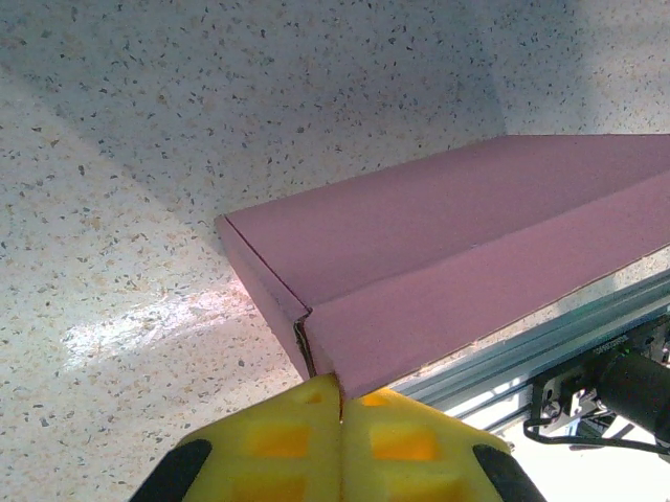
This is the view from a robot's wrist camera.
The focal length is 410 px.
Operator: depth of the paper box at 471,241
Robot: 12.8 cm
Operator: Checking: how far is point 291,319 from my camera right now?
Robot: 10.6 cm
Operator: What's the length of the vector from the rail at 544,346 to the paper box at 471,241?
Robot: 29.6 cm
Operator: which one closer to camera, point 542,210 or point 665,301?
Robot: point 542,210
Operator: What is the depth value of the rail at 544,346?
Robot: 36.8 cm
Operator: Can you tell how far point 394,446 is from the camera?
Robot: 7.1 cm
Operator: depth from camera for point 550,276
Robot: 11.7 cm
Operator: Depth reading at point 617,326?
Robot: 40.7 cm
